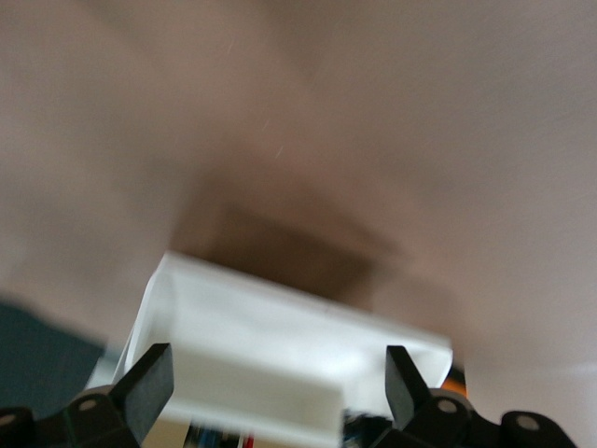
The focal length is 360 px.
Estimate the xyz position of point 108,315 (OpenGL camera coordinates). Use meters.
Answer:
(-0.332, -0.150, -0.619)

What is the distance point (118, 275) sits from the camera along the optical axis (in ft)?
1.63

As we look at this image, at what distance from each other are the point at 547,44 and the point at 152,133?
26.7cm

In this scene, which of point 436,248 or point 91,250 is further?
point 91,250

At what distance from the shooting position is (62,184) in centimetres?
35.5

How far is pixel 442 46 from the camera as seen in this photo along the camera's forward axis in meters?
0.20

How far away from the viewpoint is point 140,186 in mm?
340

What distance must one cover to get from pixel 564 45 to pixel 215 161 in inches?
9.56

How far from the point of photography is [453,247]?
13.39 inches

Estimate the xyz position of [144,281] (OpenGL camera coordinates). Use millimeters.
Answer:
(-218, -74, -498)

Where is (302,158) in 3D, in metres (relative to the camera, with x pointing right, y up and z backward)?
(0.001, 0.054, -0.282)

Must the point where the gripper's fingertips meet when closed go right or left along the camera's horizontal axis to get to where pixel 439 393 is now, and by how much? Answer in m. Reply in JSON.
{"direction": "right", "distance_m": 0.054}

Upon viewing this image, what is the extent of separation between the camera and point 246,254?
0.41m

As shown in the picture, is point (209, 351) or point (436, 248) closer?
point (436, 248)

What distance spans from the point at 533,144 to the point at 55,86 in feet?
1.12

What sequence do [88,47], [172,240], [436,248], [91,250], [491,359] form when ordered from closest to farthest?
[88,47], [436,248], [172,240], [91,250], [491,359]

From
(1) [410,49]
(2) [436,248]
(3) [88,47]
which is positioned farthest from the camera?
(2) [436,248]

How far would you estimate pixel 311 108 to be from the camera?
0.25 m

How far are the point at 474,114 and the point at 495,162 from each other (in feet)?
0.15

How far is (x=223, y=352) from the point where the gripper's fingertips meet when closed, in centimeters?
27.5

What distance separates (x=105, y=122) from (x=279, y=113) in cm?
14.3

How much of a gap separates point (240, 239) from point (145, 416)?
0.27m

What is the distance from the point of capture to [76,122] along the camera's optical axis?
0.29 meters

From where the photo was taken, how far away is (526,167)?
0.26 metres

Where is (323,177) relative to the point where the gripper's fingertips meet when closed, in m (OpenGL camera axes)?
(0.028, 0.103, -0.131)

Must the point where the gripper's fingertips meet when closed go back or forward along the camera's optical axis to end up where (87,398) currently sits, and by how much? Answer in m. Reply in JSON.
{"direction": "back", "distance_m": 0.056}
